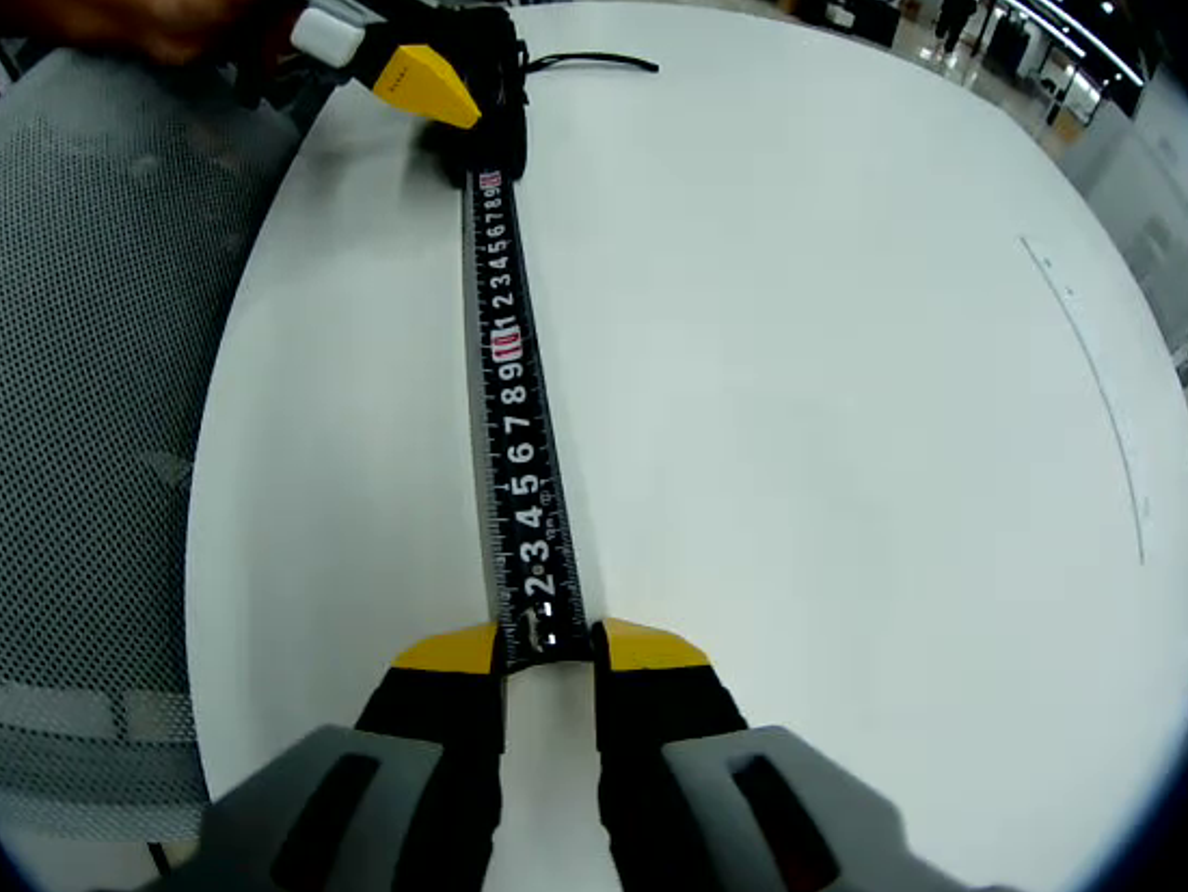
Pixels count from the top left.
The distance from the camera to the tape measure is twelve centimetres.
